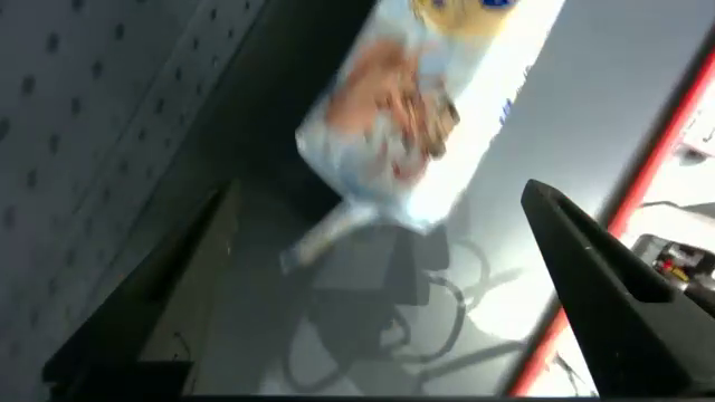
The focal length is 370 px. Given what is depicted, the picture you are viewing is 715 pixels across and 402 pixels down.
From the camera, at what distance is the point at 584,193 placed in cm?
22.9

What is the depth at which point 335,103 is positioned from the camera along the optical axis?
16.6 cm

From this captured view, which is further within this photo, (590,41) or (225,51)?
(225,51)

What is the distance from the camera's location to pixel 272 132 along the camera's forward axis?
0.953 feet

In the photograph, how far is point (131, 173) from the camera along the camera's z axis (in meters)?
0.274

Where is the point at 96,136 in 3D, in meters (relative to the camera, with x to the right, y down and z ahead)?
(-0.176, -0.048, 0.245)

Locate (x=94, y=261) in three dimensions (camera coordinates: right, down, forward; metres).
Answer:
(-0.202, 0.041, 0.280)

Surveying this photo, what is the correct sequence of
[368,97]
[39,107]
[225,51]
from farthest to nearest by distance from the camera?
[225,51], [39,107], [368,97]

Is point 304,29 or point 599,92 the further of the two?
point 304,29

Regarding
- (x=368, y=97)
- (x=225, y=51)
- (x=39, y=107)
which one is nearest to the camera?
(x=368, y=97)

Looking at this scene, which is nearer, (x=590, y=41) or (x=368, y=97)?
(x=368, y=97)

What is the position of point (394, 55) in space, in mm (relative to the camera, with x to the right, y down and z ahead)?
(16, -68, 162)

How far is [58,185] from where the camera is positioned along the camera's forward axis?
0.239 m

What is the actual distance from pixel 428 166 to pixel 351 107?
44 millimetres

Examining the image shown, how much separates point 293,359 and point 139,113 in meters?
0.207

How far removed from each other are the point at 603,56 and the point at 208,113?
0.291 metres

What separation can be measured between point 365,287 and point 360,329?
29 mm

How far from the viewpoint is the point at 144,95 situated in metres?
0.258

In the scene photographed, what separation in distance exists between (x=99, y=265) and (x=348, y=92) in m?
0.249

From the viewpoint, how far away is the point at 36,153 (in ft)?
0.728

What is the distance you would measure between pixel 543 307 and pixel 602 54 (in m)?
0.169

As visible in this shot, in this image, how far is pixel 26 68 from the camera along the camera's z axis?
200 mm

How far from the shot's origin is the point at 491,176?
0.245 m
